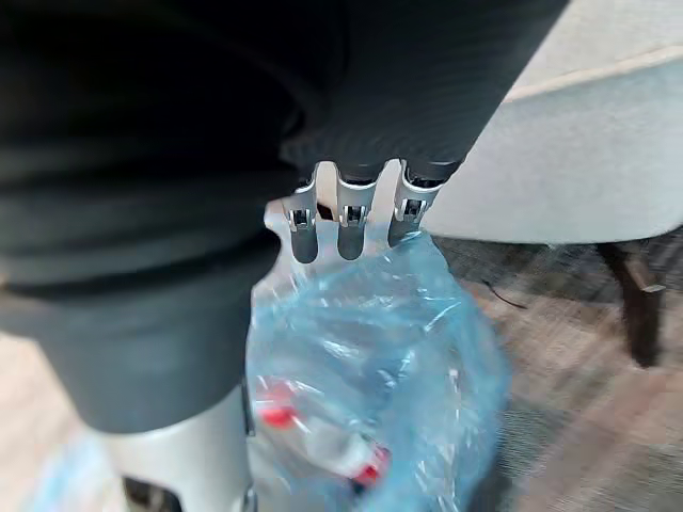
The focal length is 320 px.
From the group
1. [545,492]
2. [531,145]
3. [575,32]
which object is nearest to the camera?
[575,32]

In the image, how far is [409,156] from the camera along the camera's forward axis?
7.7cm

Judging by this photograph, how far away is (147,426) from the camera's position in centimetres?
6.7

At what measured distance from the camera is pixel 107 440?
0.07 metres

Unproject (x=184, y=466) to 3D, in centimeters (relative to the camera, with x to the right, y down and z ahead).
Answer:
(-3.4, 4.6, 7.5)

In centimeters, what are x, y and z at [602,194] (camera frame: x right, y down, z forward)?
(16.9, -4.7, 19.9)

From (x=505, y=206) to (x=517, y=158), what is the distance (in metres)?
0.04

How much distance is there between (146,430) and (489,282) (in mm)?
452

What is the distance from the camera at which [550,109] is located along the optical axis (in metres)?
0.17

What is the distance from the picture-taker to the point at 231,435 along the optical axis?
3.14 inches

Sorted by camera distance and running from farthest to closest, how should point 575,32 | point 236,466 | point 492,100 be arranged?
point 575,32 > point 236,466 > point 492,100

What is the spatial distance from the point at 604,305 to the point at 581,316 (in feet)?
0.09

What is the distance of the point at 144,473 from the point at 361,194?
0.383ft

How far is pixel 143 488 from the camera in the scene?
7.6cm

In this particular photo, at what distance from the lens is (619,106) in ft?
0.51

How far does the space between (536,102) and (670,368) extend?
31.0 centimetres

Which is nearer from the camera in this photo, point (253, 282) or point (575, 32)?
point (253, 282)

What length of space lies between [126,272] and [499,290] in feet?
1.50

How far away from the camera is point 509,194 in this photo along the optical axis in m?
0.22

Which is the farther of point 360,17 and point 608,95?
point 608,95

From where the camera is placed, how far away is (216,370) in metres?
0.07

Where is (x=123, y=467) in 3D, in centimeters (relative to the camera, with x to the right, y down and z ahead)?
(-4.7, 4.5, 7.2)

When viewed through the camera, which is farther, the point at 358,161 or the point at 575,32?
the point at 575,32
